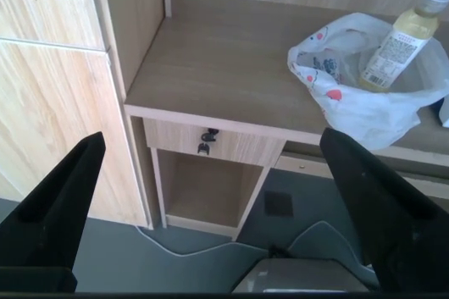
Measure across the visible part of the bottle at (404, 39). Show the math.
True size ≈ 5.8 cm
Endpoints: (392, 30), (418, 51)
Size in pixels = √((418 − 392)² + (51 − 30)²) = 33 px
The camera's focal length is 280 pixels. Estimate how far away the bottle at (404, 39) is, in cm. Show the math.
Distance from the camera = focal length × true size ÷ size in pixels = 280 × 5.8 ÷ 33 = 49.2 cm
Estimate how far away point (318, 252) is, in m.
1.04
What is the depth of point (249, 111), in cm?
51.8
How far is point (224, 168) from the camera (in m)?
1.13
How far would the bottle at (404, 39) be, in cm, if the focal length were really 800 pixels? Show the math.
Distance from the camera = focal length × true size ÷ size in pixels = 800 × 5.8 ÷ 33 = 140.6 cm
